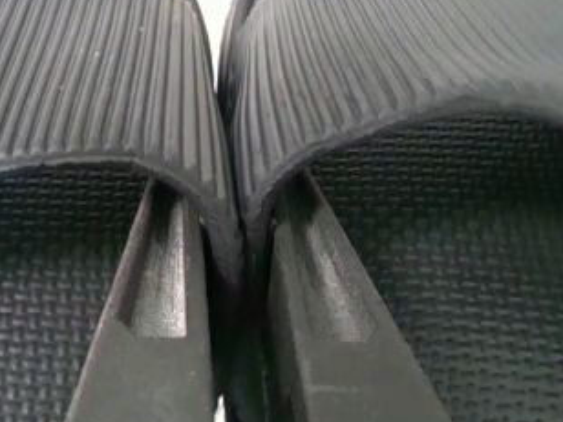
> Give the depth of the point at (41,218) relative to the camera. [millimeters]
106 millimeters
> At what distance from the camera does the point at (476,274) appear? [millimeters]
127 millimeters
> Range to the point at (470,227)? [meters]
0.132 meters
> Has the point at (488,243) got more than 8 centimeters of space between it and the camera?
Yes
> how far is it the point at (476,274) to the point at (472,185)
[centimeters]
2.0 centimeters
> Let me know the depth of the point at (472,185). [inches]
5.3 inches
